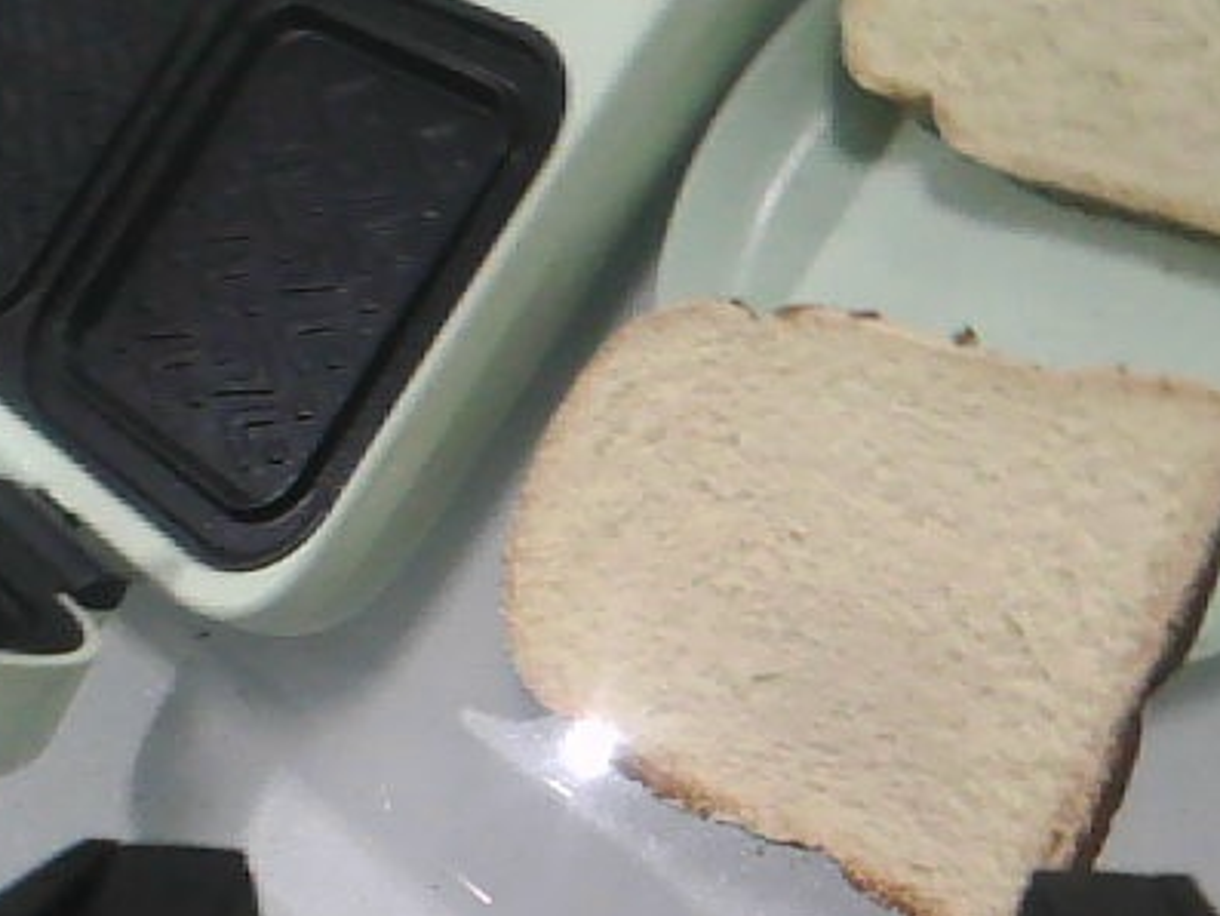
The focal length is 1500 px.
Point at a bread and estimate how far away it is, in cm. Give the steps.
Position in the image: (865, 576)
Opposite edges: (736, 819), (962, 341)
Size in pixels = √((962 − 736)² + (819 − 341)²) = 529 px
Physical size ≈ 10.0 cm
Depth = focal length × physical size ÷ size in pixels = 1500 × 10.0 ÷ 529 = 28.4 cm
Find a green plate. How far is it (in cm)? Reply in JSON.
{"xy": [822, 195], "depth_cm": 35.0}
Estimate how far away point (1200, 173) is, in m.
0.307
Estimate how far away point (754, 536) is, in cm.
29.7
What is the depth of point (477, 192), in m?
0.327
